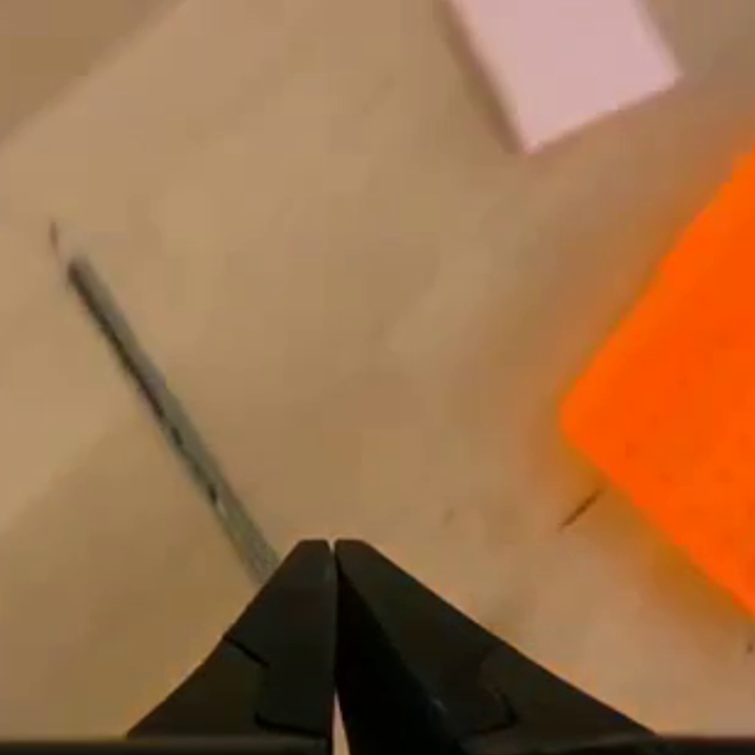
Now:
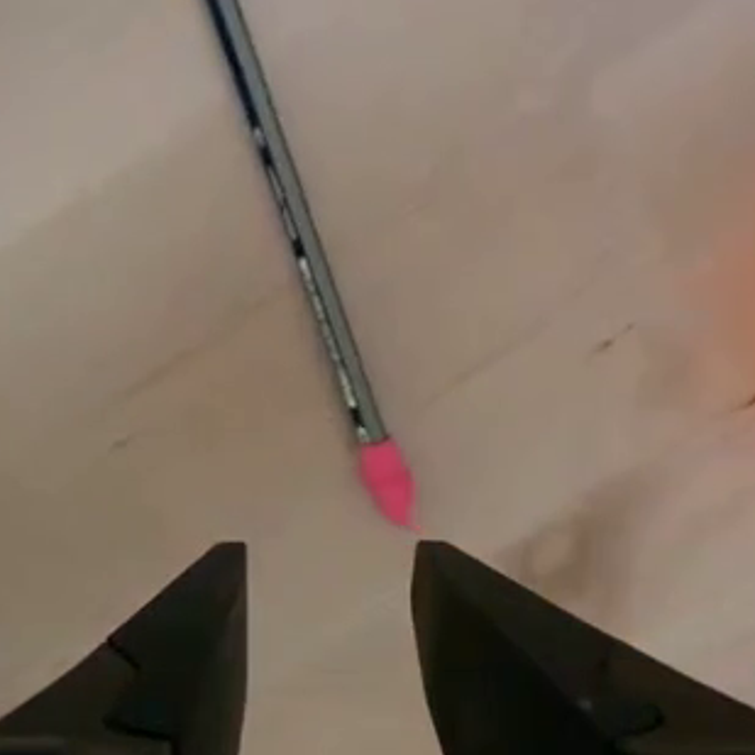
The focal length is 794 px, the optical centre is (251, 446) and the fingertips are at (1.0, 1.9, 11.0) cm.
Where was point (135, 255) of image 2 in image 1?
[90, 530]
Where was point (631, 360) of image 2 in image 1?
[473, 522]
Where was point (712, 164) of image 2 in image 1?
[478, 375]
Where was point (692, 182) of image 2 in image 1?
[469, 388]
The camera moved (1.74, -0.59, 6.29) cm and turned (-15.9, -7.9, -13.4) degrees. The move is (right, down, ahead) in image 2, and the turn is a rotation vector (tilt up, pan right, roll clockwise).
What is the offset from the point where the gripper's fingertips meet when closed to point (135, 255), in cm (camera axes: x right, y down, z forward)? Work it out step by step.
In image 1: (90, 530)
Lens distortion: small
Without the rotation = (90, 530) rotated by (15.9, 7.9, 13.4) degrees = (211, 283)
Shift in x = 211 - 135 = 76 px
Pixels from centre = 211 - 251 = -40 px
Depth = (focal length * move right - pixels from centre * move ahead) / shift = (794 * 1.74 - (-40) * 6.29) / 76 = (1381.56 - (-251.6)) / 76 = 1633.16 / 76 = 21.5 cm
Right of the camera = (x - centre x) * depth / focal length = (135 - 251) * 21.5 / 794 = -3.1 cm
Down from the camera = (y - centre y) * depth / focal length = (255 - 446) * 21.5 / 794 = -5.2 cm
From the fingertips = (right, down, depth) - fingertips = (-3.1, -5.2, 21.5) - (1.0, 1.9, 11.0) = (-4.1, -7.1, 10.5) cm
Would the fingertips close on that exact spot? no
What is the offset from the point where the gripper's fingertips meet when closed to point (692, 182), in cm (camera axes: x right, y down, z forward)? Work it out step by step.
In image 1: (469, 388)
Lens distortion: too large to triangulate
Estimated depth ~ 20.5 cm
Right of the camera = (x - centre x) * depth / focal length = (692 - 251) * 20.5 / 794 = 11.4 cm
Down from the camera = (y - centre y) * depth / focal length = (182 - 446) * 20.5 / 794 = -6.8 cm
From the fingertips = (right, down, depth) - fingertips = (11.4, -6.8, 20.5) - (1.0, 1.9, 11.0) = (10.4, -8.7, 9.5) cm
Would the fingertips close on that exact spot? no
